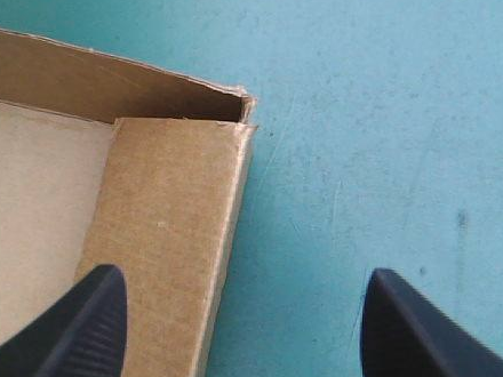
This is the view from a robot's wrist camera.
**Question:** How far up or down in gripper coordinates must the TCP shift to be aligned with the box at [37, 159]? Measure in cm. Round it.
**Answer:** 5 cm down.

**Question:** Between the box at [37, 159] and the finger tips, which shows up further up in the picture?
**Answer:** The box at [37, 159].

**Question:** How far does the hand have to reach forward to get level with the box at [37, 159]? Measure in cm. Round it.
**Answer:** 21 cm.

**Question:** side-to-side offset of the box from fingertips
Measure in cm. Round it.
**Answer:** 12 cm to the left.

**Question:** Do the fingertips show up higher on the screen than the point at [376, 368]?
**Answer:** Yes.

